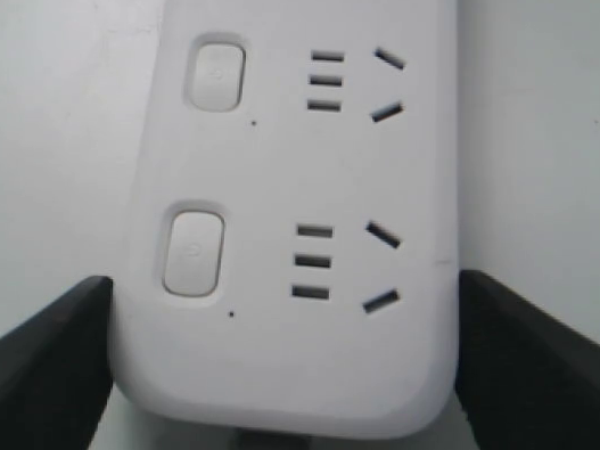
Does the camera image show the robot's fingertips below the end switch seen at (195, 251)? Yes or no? Yes.
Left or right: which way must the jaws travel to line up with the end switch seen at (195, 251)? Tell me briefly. Relative to the gripper, the end switch seen at (195, 251) is on the left.
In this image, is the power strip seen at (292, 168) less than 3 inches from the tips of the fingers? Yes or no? Yes
